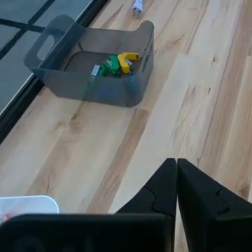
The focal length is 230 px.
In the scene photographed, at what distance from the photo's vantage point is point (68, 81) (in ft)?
1.27

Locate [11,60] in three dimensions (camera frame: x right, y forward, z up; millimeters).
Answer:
(-899, 1921, 517)

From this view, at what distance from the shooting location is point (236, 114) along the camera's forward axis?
352 mm

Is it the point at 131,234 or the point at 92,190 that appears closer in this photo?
the point at 131,234

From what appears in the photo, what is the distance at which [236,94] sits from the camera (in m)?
0.37

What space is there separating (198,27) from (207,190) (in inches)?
19.24

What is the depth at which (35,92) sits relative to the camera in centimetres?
45.8

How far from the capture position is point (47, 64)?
446mm

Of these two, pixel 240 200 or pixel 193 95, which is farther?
pixel 193 95

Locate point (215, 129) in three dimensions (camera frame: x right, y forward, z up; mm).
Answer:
(143, 347, -6)

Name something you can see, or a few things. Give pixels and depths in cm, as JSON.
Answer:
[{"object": "grey bin", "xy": [93, 62], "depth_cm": 47.5}]

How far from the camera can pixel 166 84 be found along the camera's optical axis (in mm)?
413

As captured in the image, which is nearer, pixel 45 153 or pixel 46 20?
pixel 45 153

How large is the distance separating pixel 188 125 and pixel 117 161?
0.421 ft

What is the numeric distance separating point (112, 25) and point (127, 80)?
0.25m

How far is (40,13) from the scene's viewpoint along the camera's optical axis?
221.5 centimetres

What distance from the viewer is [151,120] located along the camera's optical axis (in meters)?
0.38

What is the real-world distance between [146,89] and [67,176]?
20.0 centimetres
